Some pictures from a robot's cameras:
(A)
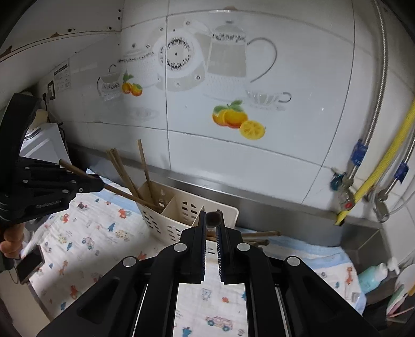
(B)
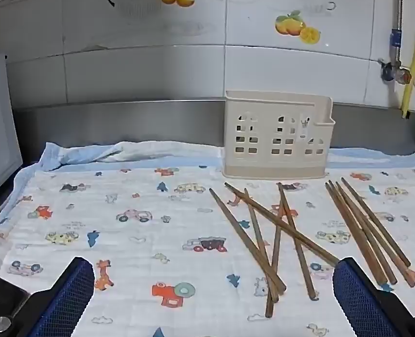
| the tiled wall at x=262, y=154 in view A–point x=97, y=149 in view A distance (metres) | 0.528 |
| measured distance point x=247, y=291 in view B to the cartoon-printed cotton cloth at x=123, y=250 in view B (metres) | 0.159 |
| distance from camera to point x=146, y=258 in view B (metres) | 0.339 |
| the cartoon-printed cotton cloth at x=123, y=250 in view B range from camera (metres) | 0.349 |
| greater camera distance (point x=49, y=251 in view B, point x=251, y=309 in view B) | point x=49, y=251 in view B |
